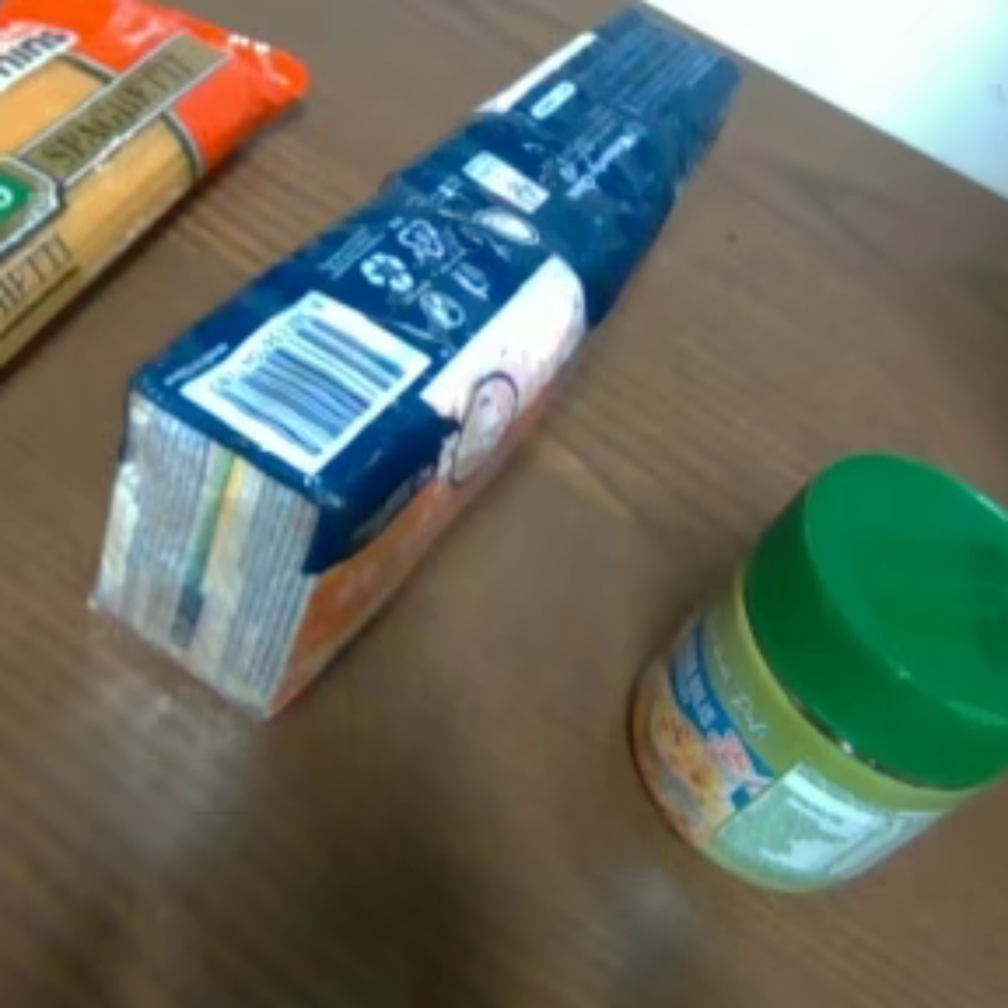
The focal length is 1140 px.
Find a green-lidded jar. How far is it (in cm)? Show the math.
Position in the image: (852, 691)
Edges: (743, 571), (968, 796)
Span in the image = √((968 − 743)² + (796 − 571)²) = 318 px
Physical span ≈ 6.1 cm
Distance = focal length × physical span / span in the image = 1140 × 6.1 / 318 = 21.9 cm
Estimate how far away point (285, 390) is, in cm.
21.9
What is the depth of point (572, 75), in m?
0.354
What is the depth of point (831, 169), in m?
0.534
